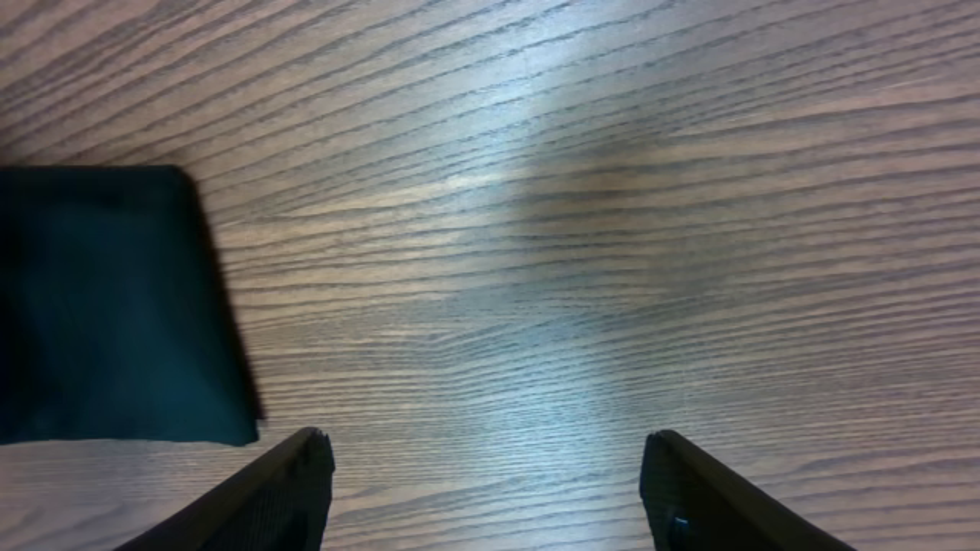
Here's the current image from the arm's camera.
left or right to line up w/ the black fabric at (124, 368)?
left

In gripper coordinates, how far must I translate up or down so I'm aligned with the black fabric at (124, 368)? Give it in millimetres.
down: 90

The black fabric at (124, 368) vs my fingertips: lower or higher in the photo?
higher

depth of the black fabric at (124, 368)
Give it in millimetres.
273

